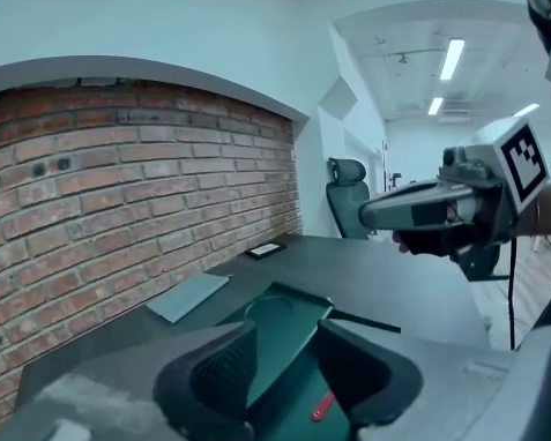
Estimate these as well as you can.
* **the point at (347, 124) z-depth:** 140.7 centimeters
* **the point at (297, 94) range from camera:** 82.0 centimeters
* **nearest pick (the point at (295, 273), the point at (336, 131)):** the point at (295, 273)
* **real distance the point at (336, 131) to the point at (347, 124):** 45.6 centimeters
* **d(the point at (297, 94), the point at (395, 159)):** 462.9 centimeters
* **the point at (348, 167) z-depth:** 95.2 centimeters
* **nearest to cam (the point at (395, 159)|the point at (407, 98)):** the point at (407, 98)
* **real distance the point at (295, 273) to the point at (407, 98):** 494.0 centimeters
